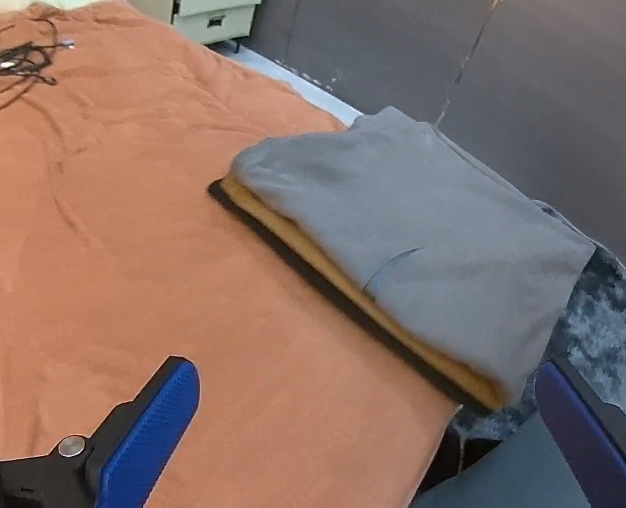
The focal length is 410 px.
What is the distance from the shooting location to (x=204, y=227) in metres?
0.399

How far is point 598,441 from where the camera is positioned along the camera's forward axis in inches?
2.79

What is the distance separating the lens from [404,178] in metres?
0.420

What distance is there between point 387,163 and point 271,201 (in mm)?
145

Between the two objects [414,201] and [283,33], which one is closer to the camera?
[414,201]

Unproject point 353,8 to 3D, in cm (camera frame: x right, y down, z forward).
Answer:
(11.7, -83.1, 119.0)

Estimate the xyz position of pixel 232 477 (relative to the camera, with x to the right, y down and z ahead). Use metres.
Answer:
(-0.061, 0.158, 0.253)

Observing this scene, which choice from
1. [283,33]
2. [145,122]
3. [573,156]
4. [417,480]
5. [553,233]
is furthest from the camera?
[283,33]

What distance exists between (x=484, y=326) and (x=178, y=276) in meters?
0.272

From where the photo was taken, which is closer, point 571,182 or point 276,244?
point 276,244

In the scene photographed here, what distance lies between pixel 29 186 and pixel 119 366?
25.5 cm

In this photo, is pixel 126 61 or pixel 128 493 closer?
pixel 128 493

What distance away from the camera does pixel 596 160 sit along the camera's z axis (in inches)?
38.30

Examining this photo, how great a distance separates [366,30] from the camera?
121.5cm

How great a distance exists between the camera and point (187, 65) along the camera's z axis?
588 mm

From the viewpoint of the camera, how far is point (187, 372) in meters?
0.109

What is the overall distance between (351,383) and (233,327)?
111 millimetres

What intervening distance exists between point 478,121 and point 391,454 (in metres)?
1.148

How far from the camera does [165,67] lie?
0.570m

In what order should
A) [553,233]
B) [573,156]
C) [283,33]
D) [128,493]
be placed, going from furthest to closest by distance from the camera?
[283,33] → [573,156] → [553,233] → [128,493]

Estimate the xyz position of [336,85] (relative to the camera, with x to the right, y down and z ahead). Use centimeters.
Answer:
(7.8, -62.4, 141.9)

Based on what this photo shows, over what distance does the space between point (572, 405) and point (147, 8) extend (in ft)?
5.140

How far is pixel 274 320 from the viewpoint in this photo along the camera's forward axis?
353 millimetres
